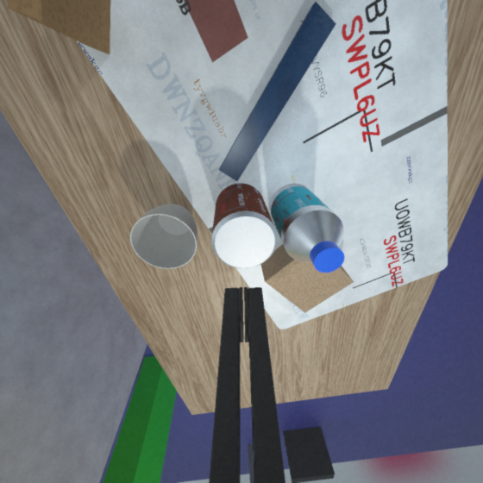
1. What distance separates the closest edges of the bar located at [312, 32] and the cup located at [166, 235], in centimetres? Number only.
7
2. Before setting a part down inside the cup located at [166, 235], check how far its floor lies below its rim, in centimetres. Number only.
7
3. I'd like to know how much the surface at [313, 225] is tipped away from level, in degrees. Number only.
53
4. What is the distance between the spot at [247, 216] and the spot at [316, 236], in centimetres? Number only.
7
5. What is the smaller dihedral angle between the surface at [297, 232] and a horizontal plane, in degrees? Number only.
53
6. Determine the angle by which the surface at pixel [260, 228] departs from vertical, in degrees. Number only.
90
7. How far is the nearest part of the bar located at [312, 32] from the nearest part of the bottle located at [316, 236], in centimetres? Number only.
6
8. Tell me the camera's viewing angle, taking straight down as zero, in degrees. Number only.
31
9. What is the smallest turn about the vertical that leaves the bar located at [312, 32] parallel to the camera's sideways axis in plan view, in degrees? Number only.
57
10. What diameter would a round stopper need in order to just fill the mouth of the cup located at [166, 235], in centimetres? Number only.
8
